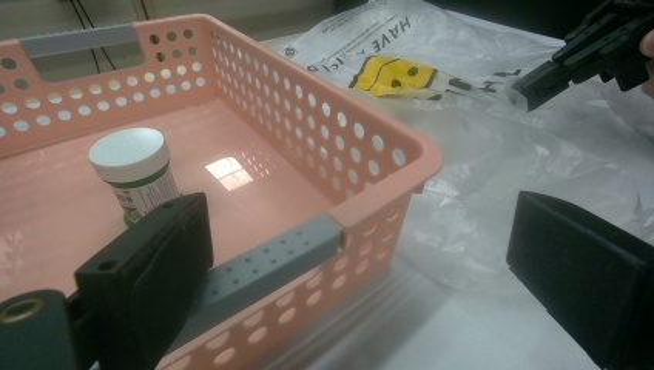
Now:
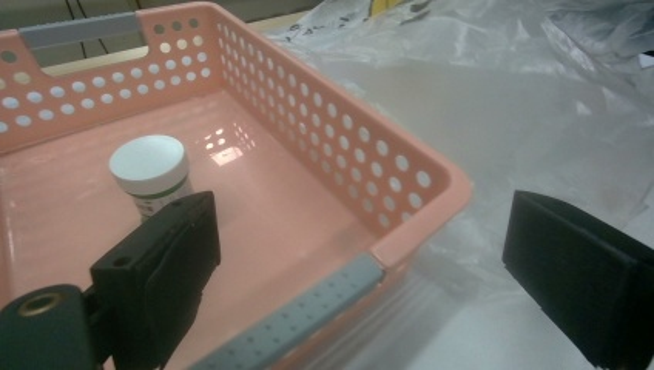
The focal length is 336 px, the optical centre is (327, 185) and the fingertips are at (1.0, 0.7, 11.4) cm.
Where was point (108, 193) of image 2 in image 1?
[95, 191]
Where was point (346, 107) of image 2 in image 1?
[324, 94]
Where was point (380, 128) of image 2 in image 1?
[356, 111]
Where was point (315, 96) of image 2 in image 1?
[296, 89]
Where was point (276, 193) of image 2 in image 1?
[263, 190]
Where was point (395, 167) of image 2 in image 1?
[372, 149]
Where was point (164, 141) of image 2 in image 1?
[145, 131]
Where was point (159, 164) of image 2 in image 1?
[138, 151]
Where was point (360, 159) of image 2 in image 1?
[340, 147]
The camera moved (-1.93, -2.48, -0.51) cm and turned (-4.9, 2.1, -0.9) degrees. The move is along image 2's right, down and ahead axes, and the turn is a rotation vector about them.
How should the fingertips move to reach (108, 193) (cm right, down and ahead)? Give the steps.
Match in image 1: (95, 191)
Lens distortion: small
Without the rotation = (95, 191) rotated by (4.9, -2.1, 0.9) degrees = (76, 158)
Parallax in y = 158 - 193 = -35 px
Pixels from centre = 158 - 185 = -27 px
Depth = (focal length × move down - pixels from centre × move ahead) / parallax = (336 × (-2.48) - (-27) × (-0.51)) / (-35) = (-833.28 - 13.77) / (-35) = -847.05 / (-35) = 24.2 cm
Right of the camera = (x - centre x) × depth / focal length = (108 - 327) × 24.2 / 336 = -15.8 cm
Down from the camera = (y - centre y) × depth / focal length = (193 - 185) × 24.2 / 336 = 0.6 cm
Offset = (right, down, depth) - fingertips = (-15.8, 0.6, 24.2) - (1.0, 0.7, 11.4) = (-16.8, -0.1, 12.8) cm
Between the fingers? no
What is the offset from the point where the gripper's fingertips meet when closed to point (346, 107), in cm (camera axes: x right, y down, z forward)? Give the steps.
Match in image 1: (324, 94)
Lens distortion: small
Without the rotation = (324, 94) rotated by (4.9, -2.1, 0.9) degrees = (313, 62)
Parallax in y = 62 - 107 = -45 px
Pixels from centre = 62 - 185 = -123 px
Depth = (focal length × move down - pixels from centre × move ahead) / parallax = (336 × (-2.48) - (-123) × (-0.51)) / (-45) = (-833.28 - 62.73) / (-45) = -896.01 / (-45) = 19.9 cm
Right of the camera = (x - centre x) × depth / focal length = (346 - 327) × 19.9 / 336 = 1.1 cm
Down from the camera = (y - centre y) × depth / focal length = (107 - 185) × 19.9 / 336 = -4.6 cm
Offset = (right, down, depth) - fingertips = (1.1, -4.6, 19.9) - (1.0, 0.7, 11.4) = (0.1, -5.3, 8.5) cm
Between the fingers? no
